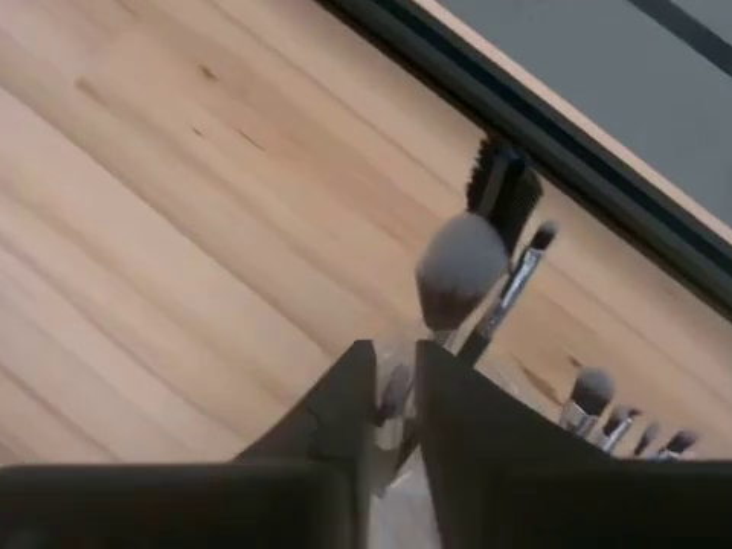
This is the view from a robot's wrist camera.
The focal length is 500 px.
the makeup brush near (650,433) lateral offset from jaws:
right 5.1 in
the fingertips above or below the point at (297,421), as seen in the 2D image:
above
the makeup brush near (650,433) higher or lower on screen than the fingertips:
lower
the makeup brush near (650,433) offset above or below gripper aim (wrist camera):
down 3.7 in
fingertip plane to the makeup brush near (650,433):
3.7 in
